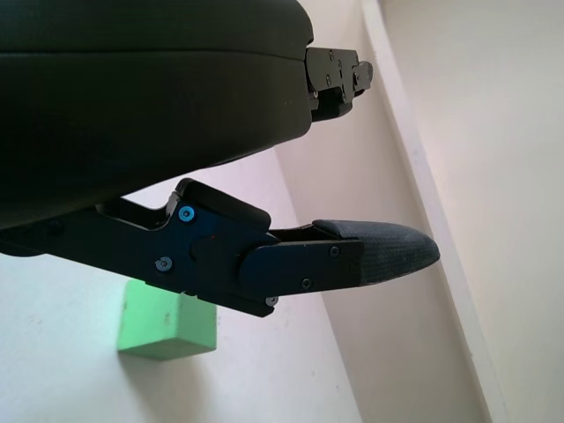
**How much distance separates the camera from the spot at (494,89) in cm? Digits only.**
48.6

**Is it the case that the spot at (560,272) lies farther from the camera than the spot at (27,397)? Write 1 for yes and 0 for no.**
1

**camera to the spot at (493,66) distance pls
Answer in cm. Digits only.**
48.3

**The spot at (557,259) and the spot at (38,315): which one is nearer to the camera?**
spot at (38,315)

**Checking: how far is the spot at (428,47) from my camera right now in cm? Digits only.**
50.9

